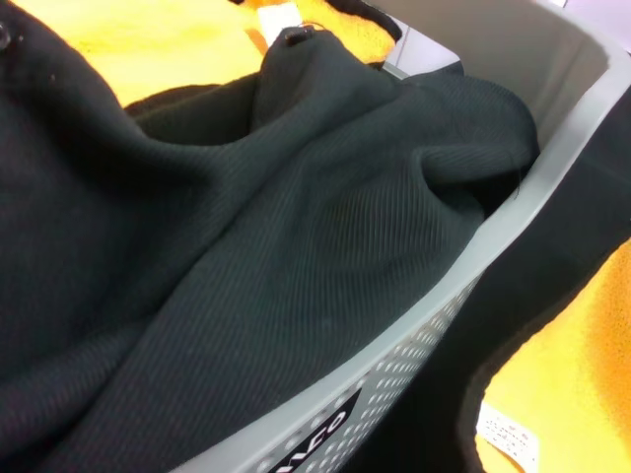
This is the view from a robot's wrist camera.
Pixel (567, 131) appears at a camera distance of 19.0 cm.
